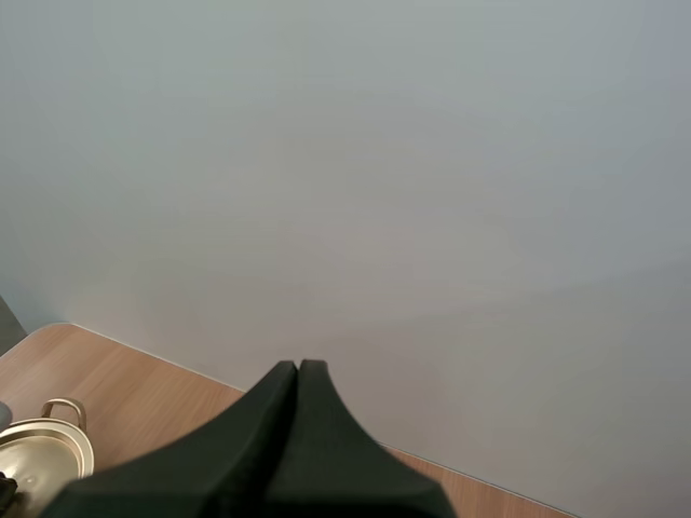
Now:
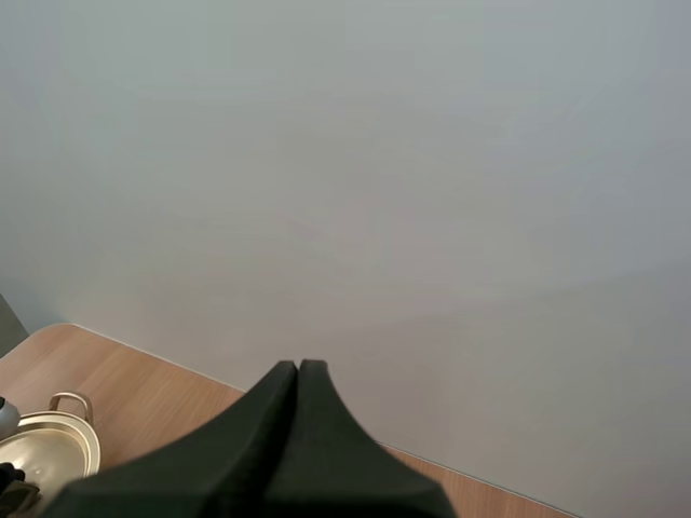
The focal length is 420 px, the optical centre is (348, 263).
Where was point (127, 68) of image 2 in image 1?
[127, 67]
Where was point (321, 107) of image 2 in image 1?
[321, 107]
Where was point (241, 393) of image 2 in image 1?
[241, 393]
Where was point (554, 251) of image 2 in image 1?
[554, 252]
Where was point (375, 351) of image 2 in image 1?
[374, 351]
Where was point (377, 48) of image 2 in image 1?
[378, 47]
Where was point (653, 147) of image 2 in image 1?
[654, 147]
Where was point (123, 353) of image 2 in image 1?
[122, 353]
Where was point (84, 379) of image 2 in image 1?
[82, 379]
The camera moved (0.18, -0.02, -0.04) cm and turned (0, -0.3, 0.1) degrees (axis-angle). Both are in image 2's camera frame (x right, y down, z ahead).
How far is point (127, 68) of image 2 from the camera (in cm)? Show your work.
Same point in image 1: (127, 67)
Lens distortion: small
With the camera's turn undone = (127, 67) rotated by (0, 0.3, -0.1) degrees = (129, 68)
Disparity in x = 129 - 127 = 2 px, too small to triangulate
Depth by eye ≈ 36.4 cm
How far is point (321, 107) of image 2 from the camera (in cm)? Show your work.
Same point in image 1: (321, 107)
Lens distortion: small
With the camera's turn undone = (321, 107) rotated by (0, 0.3, -0.1) degrees = (323, 107)
Disparity in x = 323 - 321 = 2 px, too small to triangulate
Depth by eye ≈ 32.7 cm
